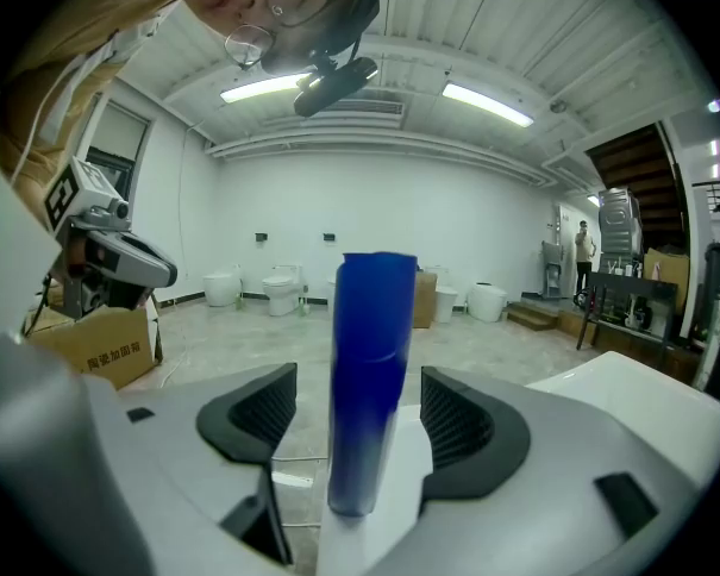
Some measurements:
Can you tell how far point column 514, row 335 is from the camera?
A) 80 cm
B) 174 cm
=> B
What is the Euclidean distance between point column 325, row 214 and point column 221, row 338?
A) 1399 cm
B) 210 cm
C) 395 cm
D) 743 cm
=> B
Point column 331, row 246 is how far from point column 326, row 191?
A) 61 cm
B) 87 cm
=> B
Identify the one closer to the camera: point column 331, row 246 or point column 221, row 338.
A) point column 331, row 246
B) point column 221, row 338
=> B
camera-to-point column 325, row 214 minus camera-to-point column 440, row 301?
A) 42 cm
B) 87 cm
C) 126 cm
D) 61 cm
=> A
